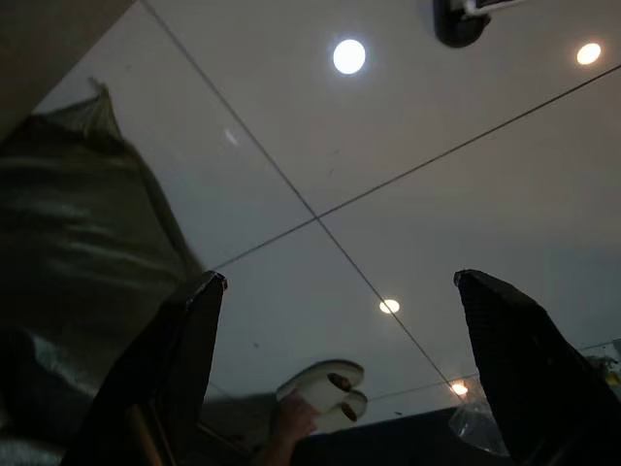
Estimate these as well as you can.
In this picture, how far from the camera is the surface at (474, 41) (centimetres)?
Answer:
Around 50.7 centimetres
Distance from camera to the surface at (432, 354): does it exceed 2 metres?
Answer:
No
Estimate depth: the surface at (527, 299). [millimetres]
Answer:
Around 88 millimetres
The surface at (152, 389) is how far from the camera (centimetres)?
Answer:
Around 6.9 centimetres
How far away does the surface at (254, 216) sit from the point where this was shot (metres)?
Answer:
Around 0.705 metres
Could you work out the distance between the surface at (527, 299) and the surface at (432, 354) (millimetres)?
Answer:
Around 860 millimetres
